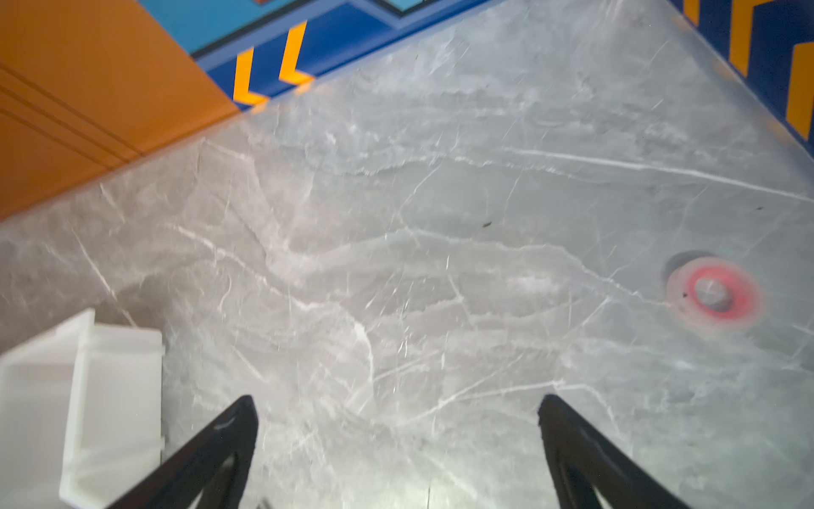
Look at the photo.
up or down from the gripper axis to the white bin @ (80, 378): Down.
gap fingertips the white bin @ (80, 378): 0.34m.
